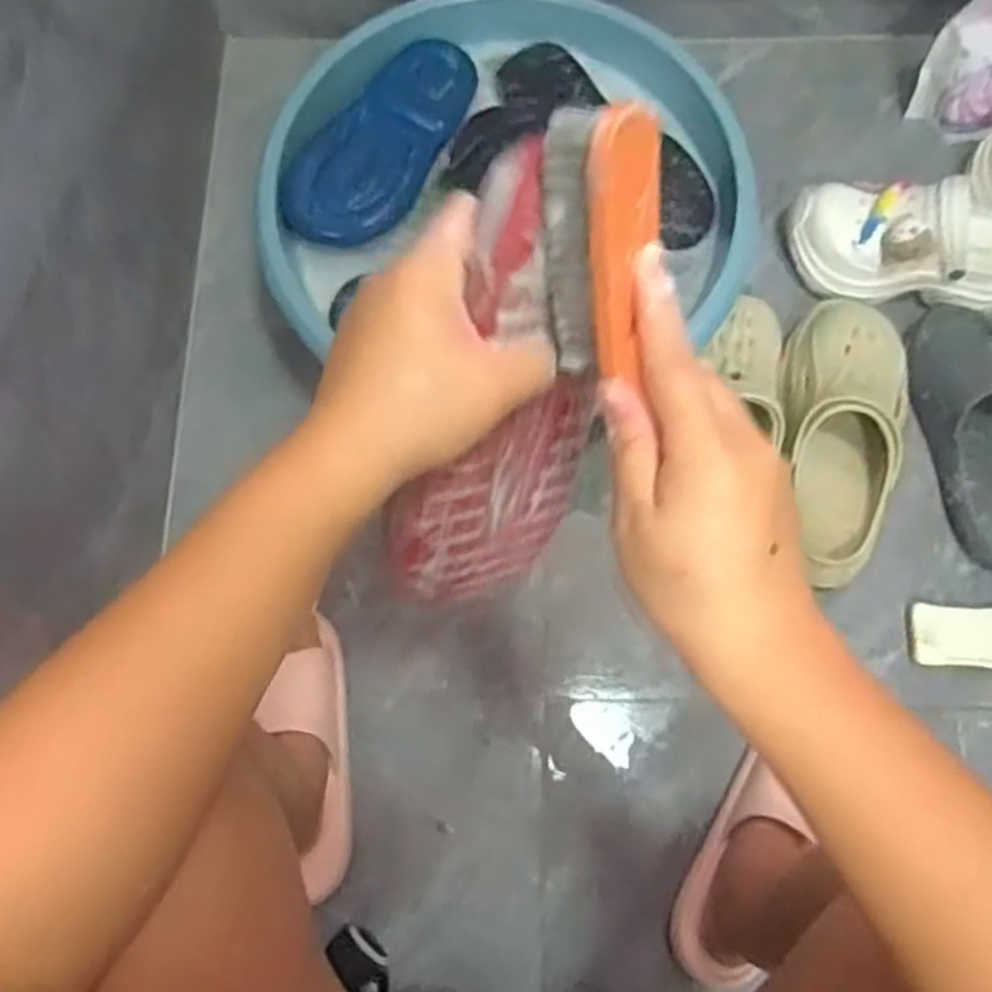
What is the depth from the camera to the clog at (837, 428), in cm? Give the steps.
Edge pixels: (844, 300), (844, 587)
Real size across the line of sight ≈ 28.3 cm
Size in the image = 587 - 300 = 287 px
Focal length ≈ 860 px
Distance = focal length * real size / size in the image = 860 * 28.3 / 287 = 84.8 cm
